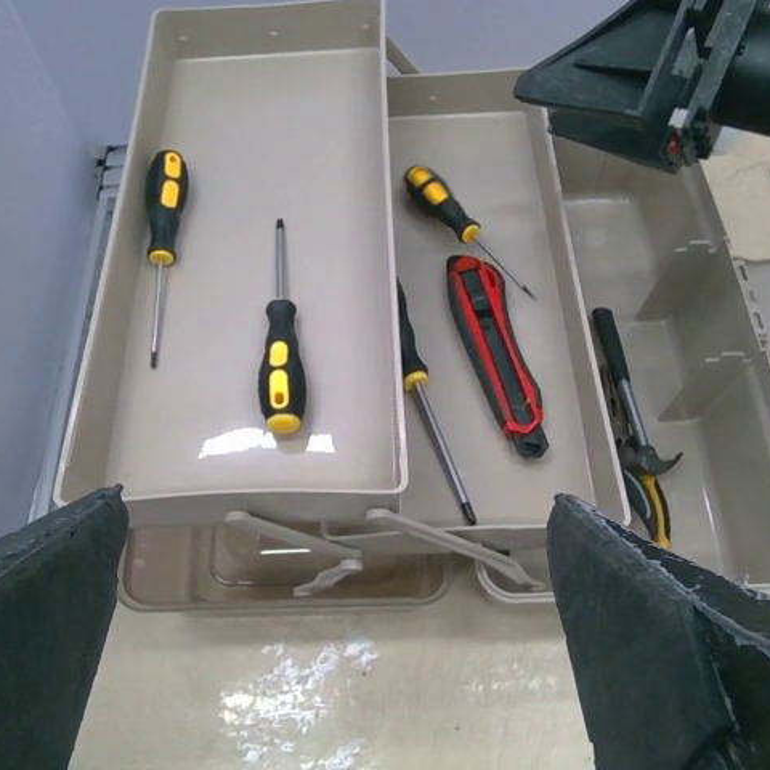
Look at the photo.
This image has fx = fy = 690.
**Question:** Must the jaws be moved left so they line up with the red knife seen at 498,345?
(a) Yes
(b) No
**Answer:** b

**Question:** how far is the red knife seen at 498,345 in front of gripper along the direction its pointing
(a) 42 cm
(b) 24 cm
(c) 122 cm
(d) 71 cm
**Answer:** b

